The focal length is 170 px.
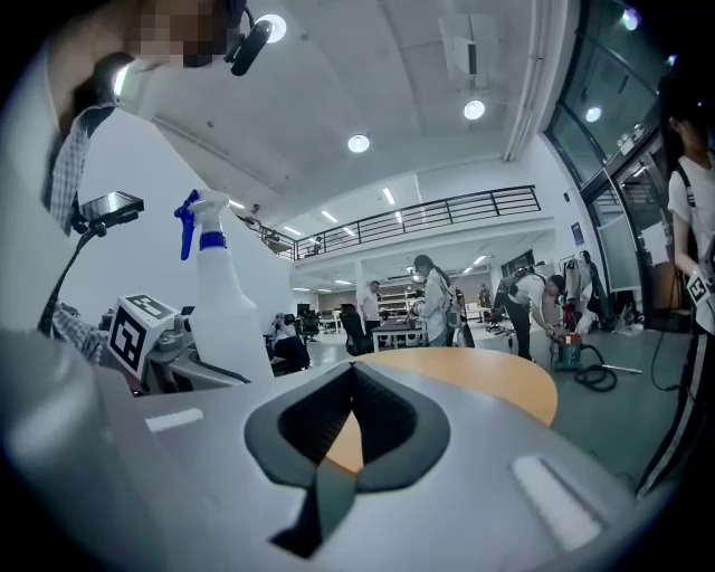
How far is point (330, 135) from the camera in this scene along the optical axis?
10.790ft

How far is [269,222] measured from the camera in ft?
19.224

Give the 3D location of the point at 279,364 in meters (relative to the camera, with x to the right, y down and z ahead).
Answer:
(-1.052, 1.111, 2.020)

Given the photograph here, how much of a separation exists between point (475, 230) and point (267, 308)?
425.5 cm

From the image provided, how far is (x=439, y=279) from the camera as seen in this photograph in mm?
1556

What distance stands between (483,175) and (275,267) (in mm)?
5240

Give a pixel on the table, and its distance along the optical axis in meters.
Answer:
(480, 379), 0.498 meters

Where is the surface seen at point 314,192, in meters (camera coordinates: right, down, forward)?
(-1.356, -2.790, 4.806)

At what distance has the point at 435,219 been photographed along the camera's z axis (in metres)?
3.704

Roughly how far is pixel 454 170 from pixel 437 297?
401.8cm

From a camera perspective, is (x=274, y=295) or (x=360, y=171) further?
(x=360, y=171)

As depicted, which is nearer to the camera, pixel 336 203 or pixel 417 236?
pixel 417 236

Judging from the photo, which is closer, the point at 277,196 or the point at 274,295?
the point at 274,295

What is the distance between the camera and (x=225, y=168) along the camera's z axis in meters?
3.541

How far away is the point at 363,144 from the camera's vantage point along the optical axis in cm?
293.4

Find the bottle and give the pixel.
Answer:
(218, 302)

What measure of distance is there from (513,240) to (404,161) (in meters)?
3.374

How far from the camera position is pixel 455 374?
0.585 meters

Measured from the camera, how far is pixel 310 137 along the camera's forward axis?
129.34 inches
